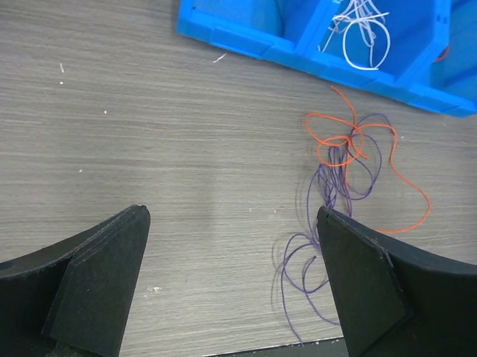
The side of the gripper that the bright blue bin at pixel [413, 74] is on is the right.
Measured along the approach axis, the fingertips are short of the bright blue bin at pixel [413, 74] by 0.27 m.
